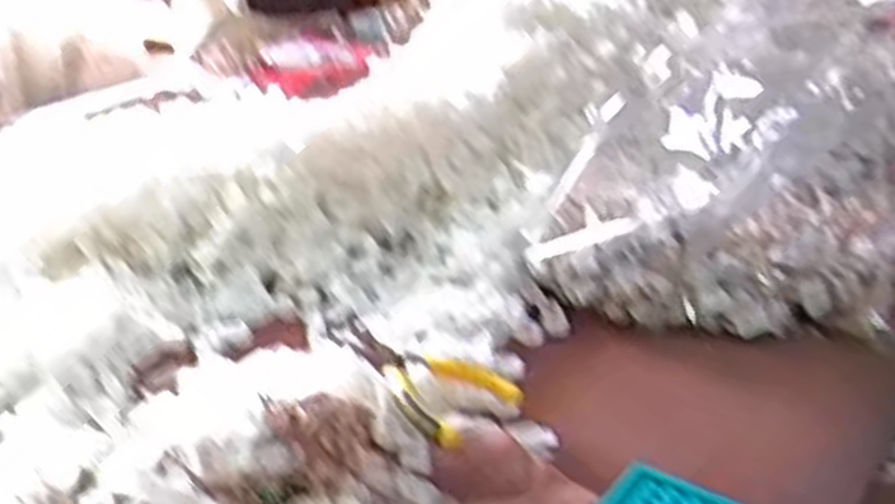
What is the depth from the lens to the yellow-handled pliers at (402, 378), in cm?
78.7
